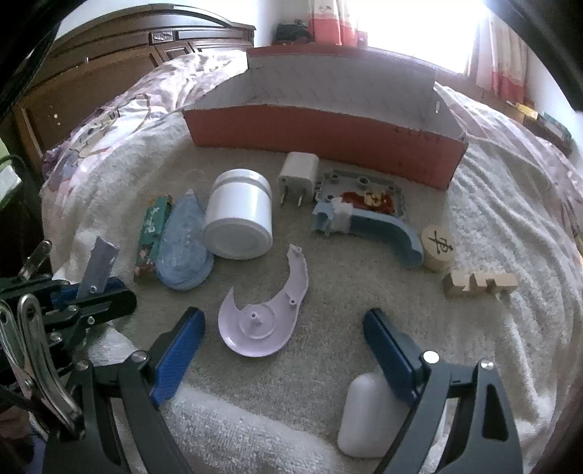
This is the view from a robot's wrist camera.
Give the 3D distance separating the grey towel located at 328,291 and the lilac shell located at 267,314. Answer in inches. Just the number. 1.4
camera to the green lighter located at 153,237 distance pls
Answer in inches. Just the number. 5.7
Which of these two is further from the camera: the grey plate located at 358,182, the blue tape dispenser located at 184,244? grey plate
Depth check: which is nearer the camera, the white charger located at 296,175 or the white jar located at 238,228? white jar
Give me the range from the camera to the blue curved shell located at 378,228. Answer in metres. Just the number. 0.132
